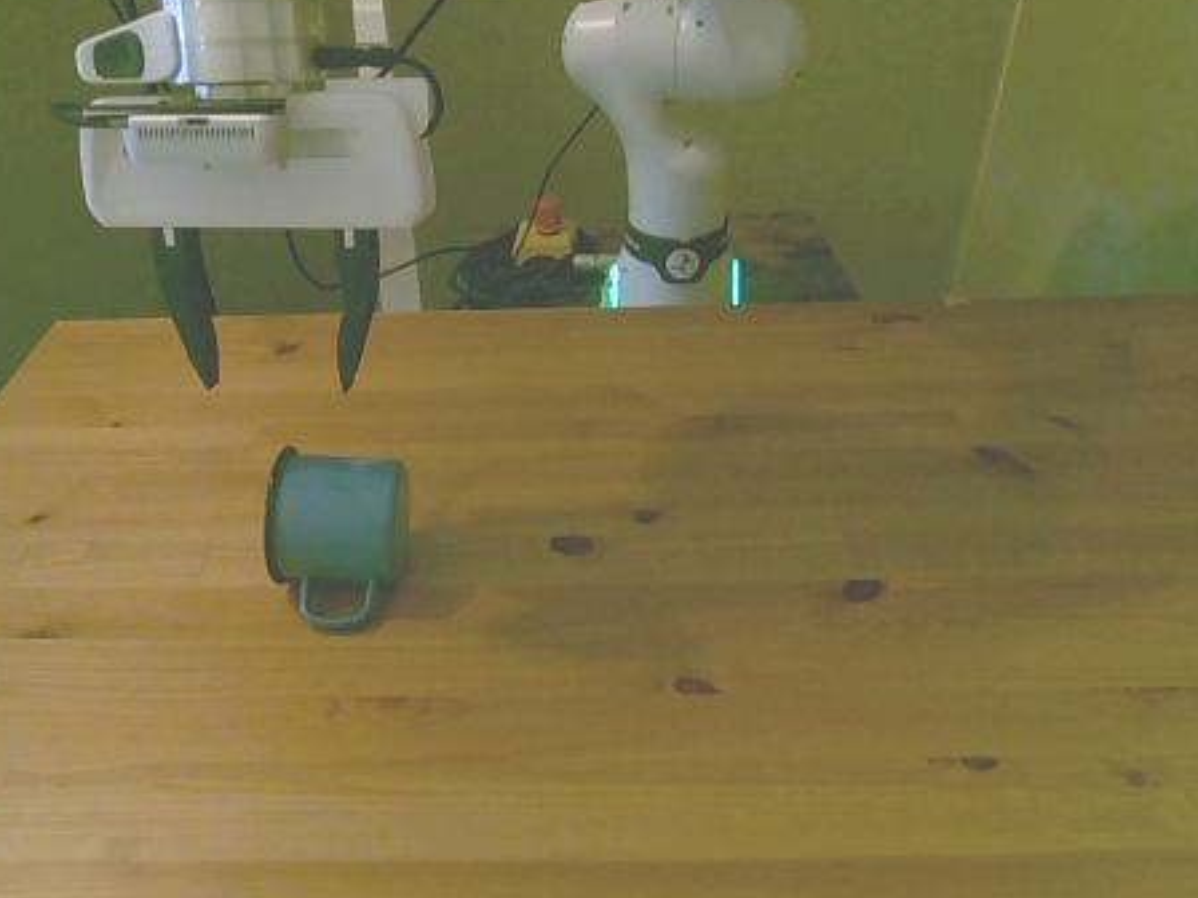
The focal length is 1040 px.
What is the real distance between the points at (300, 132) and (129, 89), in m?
0.094
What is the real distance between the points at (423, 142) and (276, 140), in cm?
8.0
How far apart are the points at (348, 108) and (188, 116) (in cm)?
9.2
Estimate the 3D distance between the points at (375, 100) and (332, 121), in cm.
2.8
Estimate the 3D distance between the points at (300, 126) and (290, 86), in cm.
2.1
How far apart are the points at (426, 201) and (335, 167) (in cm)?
5.3
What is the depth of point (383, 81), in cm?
56.2
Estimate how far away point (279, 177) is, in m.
0.574
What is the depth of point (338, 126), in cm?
56.2
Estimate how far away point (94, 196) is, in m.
0.595
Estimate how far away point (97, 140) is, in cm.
58.2
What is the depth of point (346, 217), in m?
0.576
